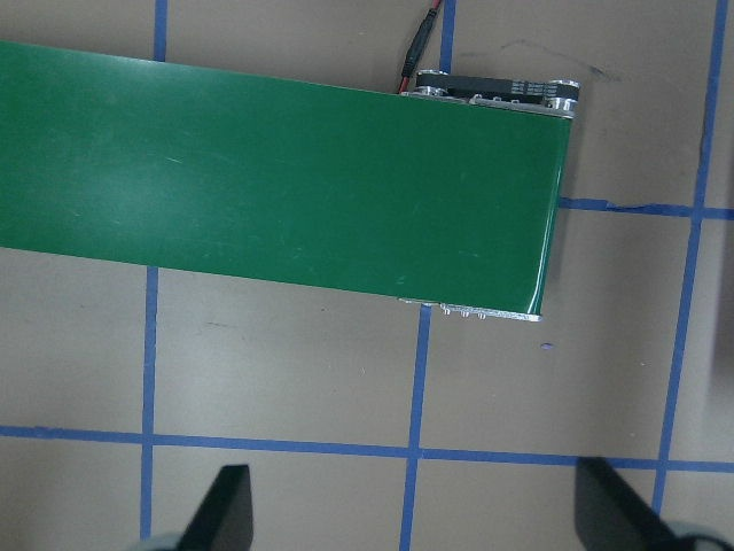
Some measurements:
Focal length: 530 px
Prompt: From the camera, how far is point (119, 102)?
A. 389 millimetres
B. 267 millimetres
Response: A.

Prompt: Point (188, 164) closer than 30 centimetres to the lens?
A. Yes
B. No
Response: B.

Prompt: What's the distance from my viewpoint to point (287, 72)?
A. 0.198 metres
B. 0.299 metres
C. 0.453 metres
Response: C.

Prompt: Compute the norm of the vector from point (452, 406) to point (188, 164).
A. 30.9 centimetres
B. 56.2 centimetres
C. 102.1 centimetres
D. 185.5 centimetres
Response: A.

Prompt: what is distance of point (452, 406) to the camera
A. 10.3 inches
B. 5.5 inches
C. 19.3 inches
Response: C.

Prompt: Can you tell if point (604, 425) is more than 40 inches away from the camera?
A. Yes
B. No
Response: B.

